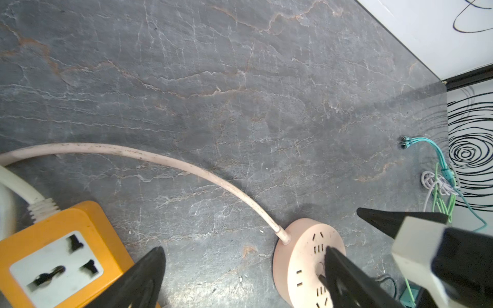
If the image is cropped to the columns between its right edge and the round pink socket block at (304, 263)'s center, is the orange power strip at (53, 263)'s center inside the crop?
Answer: No
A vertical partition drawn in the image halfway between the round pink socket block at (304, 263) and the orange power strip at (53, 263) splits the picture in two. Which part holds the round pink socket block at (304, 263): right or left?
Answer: Right
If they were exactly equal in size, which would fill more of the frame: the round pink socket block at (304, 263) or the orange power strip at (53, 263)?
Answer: The orange power strip
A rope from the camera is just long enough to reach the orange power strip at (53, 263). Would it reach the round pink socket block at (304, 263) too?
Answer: No
